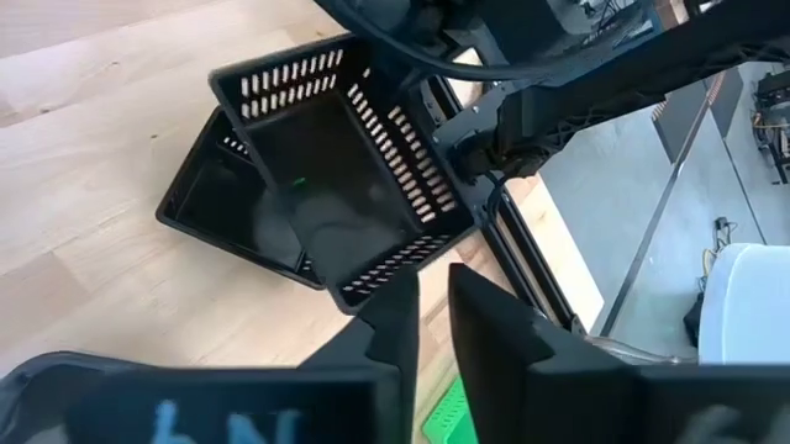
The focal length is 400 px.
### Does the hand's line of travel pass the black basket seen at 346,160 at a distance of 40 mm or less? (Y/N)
N

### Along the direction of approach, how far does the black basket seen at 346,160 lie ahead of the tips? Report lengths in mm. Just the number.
224

